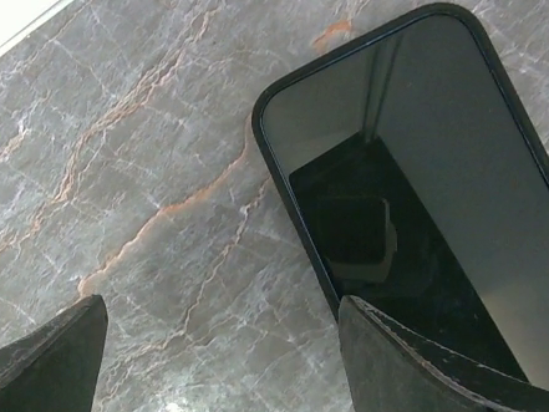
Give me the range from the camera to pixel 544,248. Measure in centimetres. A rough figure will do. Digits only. 15
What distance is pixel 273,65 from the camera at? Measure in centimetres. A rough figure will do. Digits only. 17
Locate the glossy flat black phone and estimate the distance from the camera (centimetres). 442,202, 15 cm
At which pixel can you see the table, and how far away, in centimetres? 142,225, 18 cm
